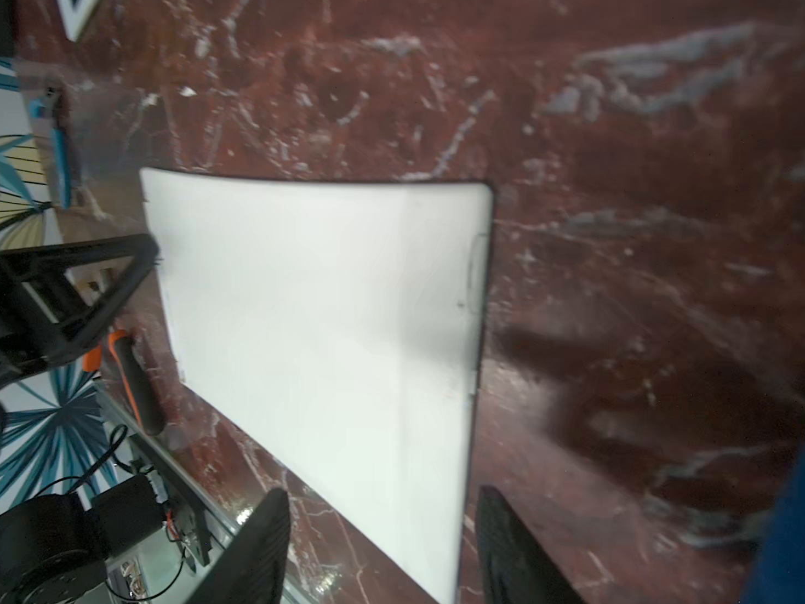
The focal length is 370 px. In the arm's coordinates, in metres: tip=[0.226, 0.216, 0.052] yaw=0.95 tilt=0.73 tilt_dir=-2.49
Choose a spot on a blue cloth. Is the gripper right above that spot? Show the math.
Blue cloth: at (803, 571)
Going straight down, the gripper lands at: (465, 427)
Error right in the image ~ 0.075 m
Error up in the image ~ 0.012 m (as if seen from straight overhead; perspective puts the point's pixel below the landing spot)
Image right, in the arm's axes = (cos(yaw), sin(yaw)) = (cos(0.95), sin(0.95)) = (0.582, 0.813)
Image up, in the arm's axes = (-sin(yaw), cos(yaw)) = (-0.813, 0.582)
Move = error right * image right + error up * image up = 0.075 * (0.582, 0.813) + 0.012 * (-0.813, 0.582) = (0.034, 0.068) m
New position = tip + move = (0.226, 0.216) + (0.034, 0.068) = (0.260, 0.284) m
Distance to move = sqrt(0.034**2 + 0.068**2) = 0.076 m
Lined up (within 0.02 m)? 0.076 >= 0.02, so no
